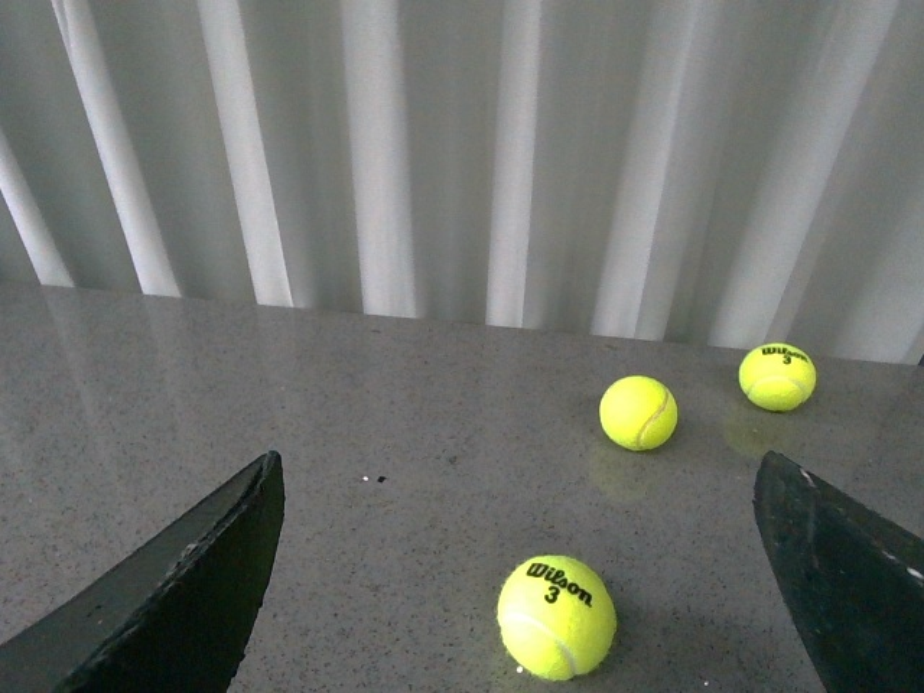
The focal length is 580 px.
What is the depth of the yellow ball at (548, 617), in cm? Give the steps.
Physical span: about 7.0 cm
Endpoints: (497, 617), (617, 617)
Span in pixels = 617 - 497 = 120 px
Distance from the camera = focal length * physical span / span in pixels = 580 * 7.0 / 120 = 33.8 cm
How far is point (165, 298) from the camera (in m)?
0.773
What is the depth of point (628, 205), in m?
0.622
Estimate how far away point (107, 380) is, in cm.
60.3
